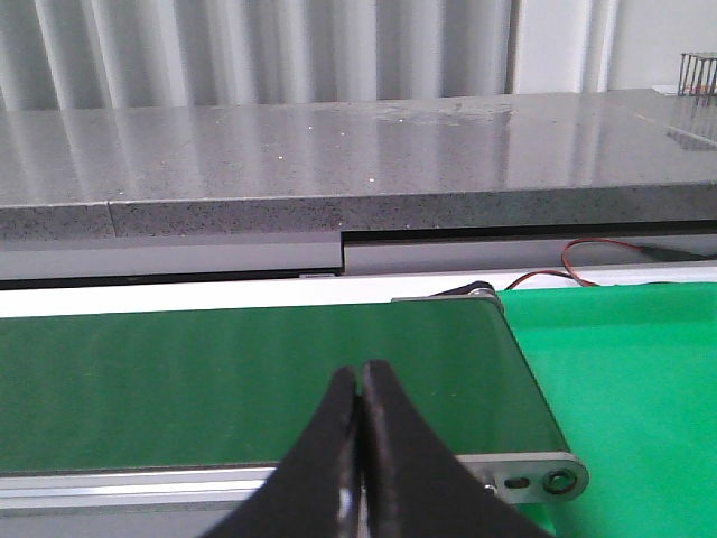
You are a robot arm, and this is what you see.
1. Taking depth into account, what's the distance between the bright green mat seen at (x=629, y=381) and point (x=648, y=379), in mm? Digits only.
15
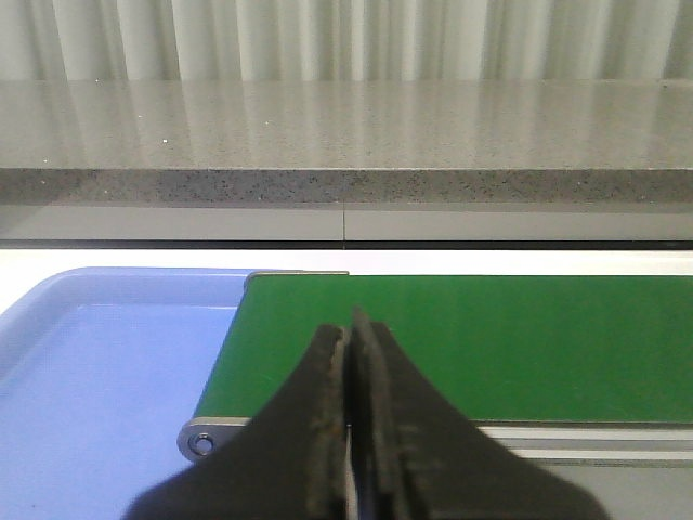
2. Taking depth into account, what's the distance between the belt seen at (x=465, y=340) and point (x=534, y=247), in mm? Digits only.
304
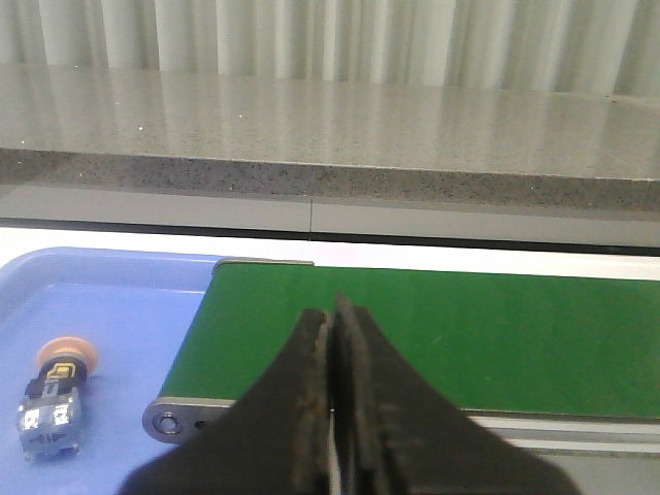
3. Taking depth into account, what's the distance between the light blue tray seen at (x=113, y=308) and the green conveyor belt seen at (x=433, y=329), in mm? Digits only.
284
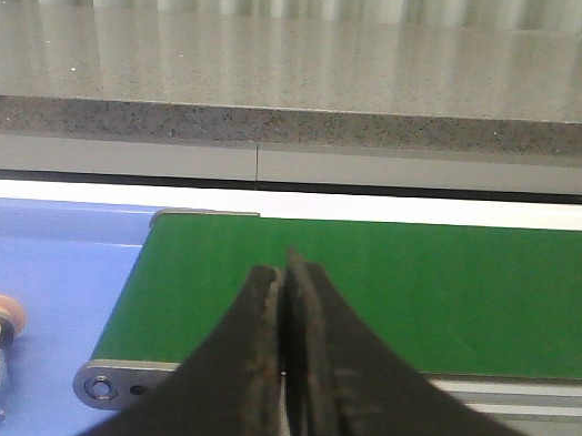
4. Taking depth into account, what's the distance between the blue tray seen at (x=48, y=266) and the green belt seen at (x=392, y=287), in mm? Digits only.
280
